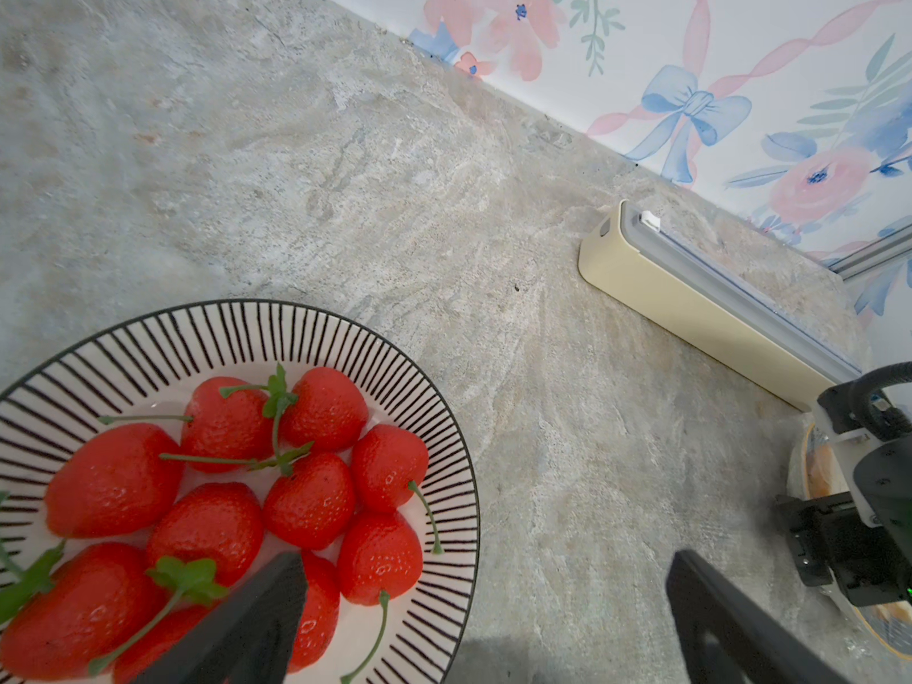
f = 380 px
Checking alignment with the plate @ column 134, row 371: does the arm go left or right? Left.
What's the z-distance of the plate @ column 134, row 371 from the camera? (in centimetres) 16.9 centimeters.
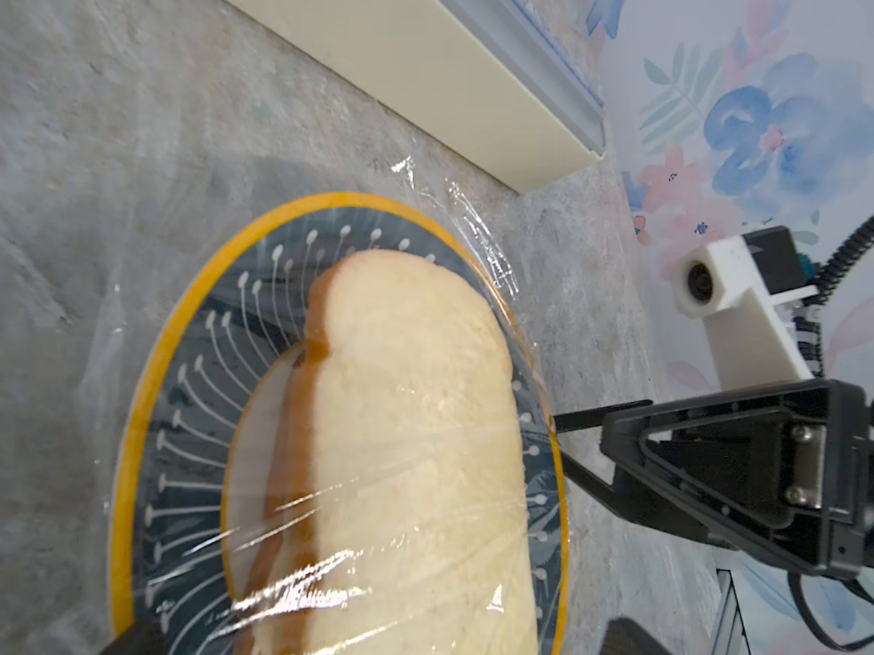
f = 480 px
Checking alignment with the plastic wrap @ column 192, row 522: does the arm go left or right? Left.
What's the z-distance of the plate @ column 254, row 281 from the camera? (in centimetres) 12.4 centimeters.
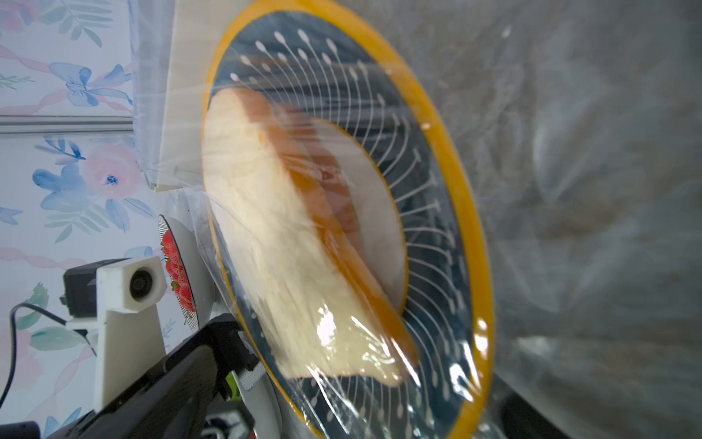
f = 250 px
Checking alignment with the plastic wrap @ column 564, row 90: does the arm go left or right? Right.
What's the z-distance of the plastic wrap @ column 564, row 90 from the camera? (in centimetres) 6.5 centimeters.
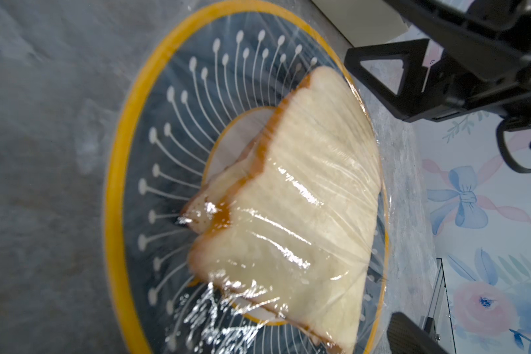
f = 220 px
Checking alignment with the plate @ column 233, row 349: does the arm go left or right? Left.
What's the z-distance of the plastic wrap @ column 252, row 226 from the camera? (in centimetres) 9.4 centimeters.
